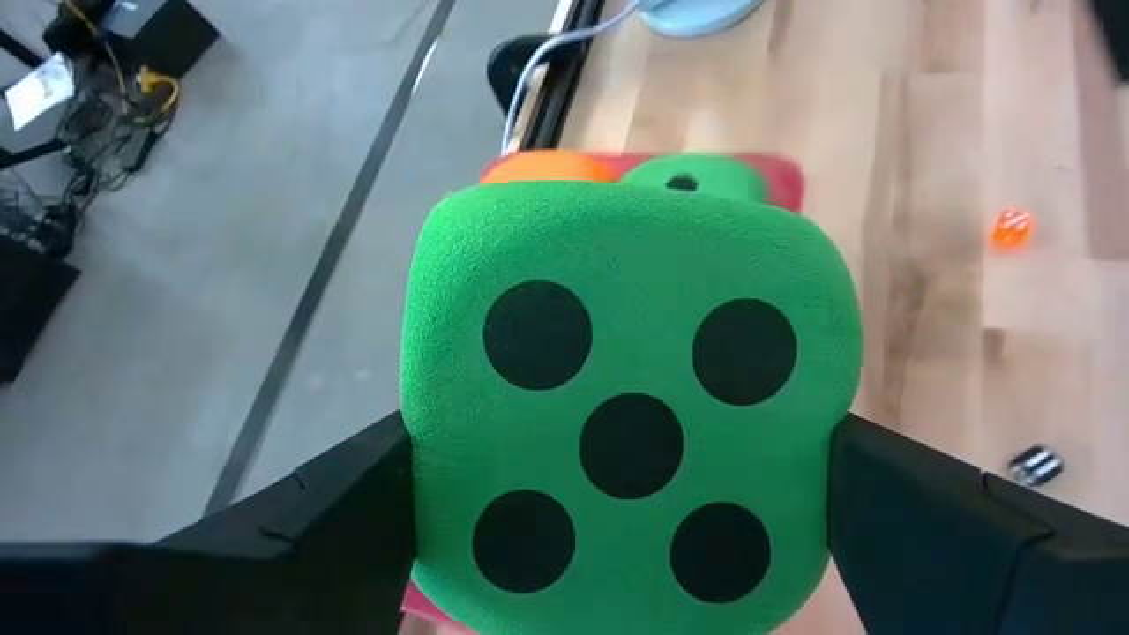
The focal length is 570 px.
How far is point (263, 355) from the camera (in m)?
1.65
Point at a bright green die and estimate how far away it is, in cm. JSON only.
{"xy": [630, 433], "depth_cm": 8.8}
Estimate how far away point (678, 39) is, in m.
0.43
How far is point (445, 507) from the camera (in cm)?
8.8
